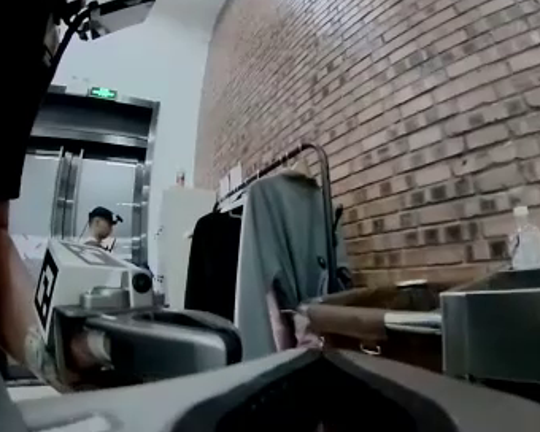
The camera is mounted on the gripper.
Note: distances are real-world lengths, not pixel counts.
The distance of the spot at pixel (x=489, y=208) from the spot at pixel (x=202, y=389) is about 69.5 cm.
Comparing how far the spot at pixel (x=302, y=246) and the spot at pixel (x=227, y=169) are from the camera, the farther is the spot at pixel (x=227, y=169).
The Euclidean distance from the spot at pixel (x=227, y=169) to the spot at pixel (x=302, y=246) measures 151.8 cm.
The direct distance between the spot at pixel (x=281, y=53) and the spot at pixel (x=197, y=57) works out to 269.6 cm.
